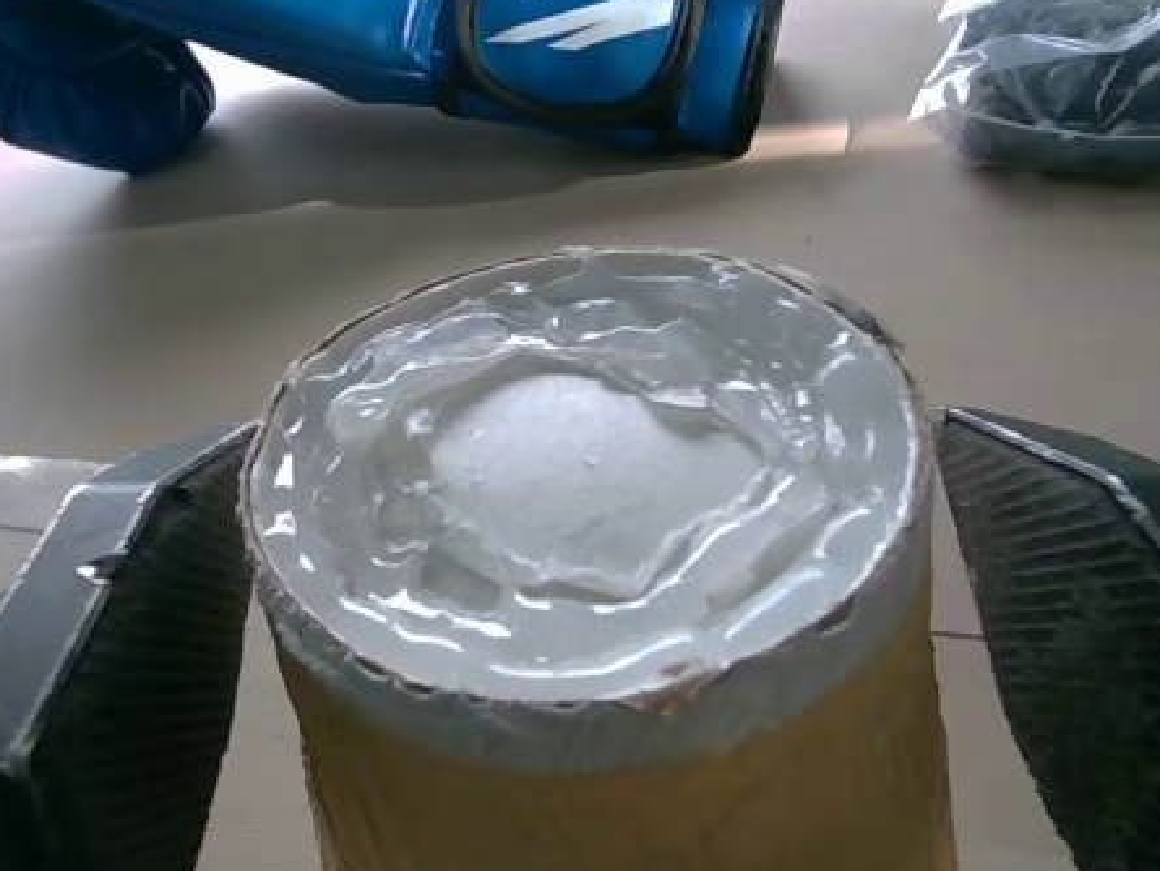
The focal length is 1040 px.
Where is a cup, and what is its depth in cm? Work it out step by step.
Position in the image: (595, 601)
Edge pixels: (271, 636), (932, 595)
Size in pixels = √((932 - 271)² + (636 - 595)²) = 662 px
True size ≈ 4.8 cm
Distance = focal length × true size / size in pixels = 1040 × 4.8 / 662 = 7.5 cm
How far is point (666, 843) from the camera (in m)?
0.07
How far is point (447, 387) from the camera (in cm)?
8.8
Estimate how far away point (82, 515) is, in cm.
7.6
